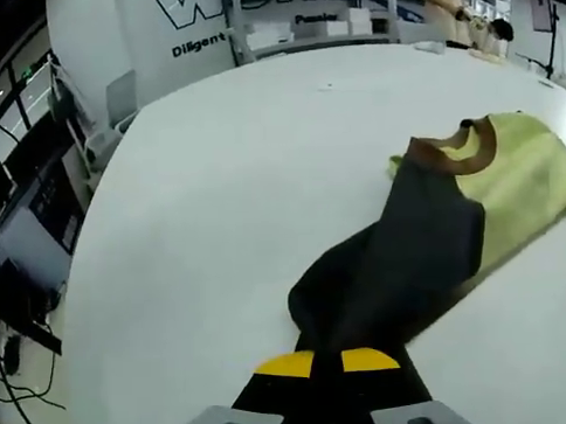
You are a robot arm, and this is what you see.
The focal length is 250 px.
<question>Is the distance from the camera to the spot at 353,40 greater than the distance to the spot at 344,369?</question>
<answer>yes</answer>
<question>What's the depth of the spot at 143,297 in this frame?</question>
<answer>Its depth is about 17.7 centimeters.</answer>
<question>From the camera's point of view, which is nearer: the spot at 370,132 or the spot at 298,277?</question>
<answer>That's the spot at 298,277.</answer>
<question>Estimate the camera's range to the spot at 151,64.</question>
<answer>Approximately 184.4 centimeters.</answer>
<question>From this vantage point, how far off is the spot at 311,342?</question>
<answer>Approximately 10.1 centimeters.</answer>
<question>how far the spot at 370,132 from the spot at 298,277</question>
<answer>Around 20.8 centimeters.</answer>
